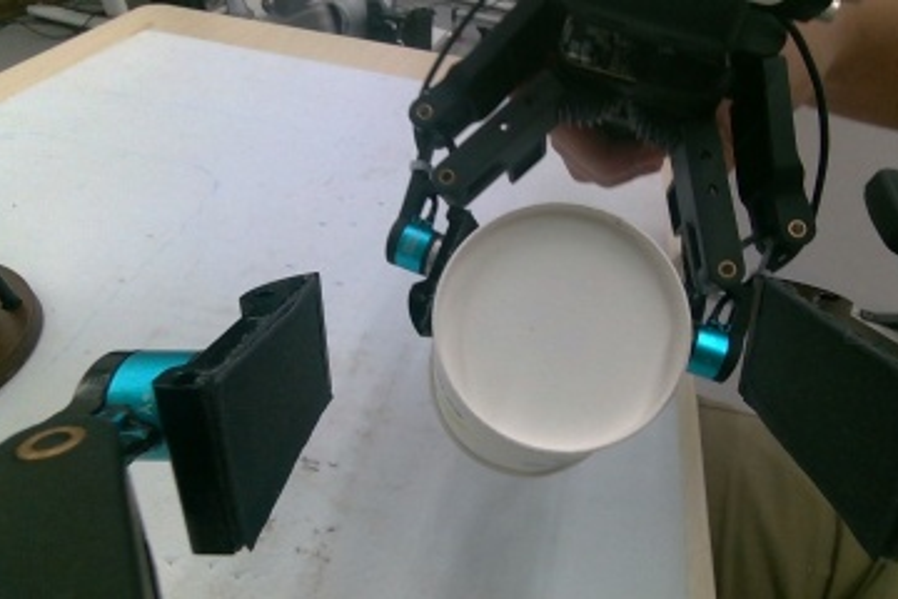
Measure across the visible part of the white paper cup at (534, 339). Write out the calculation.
Real size ≈ 6.2 cm
Edge pixels: (435, 339), (689, 339)
Apparent size = 689 - 435 = 254 px
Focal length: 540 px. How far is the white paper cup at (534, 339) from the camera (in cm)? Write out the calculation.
Distance = focal length × real size / apparent size = 540 × 6.2 / 254 = 13.2 cm
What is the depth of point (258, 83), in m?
0.468
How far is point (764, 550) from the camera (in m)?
0.320
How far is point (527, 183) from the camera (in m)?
0.403
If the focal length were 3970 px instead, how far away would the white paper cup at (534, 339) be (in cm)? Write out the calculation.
Distance = focal length × real size / apparent size = 3970 × 6.2 / 254 = 96.9 cm
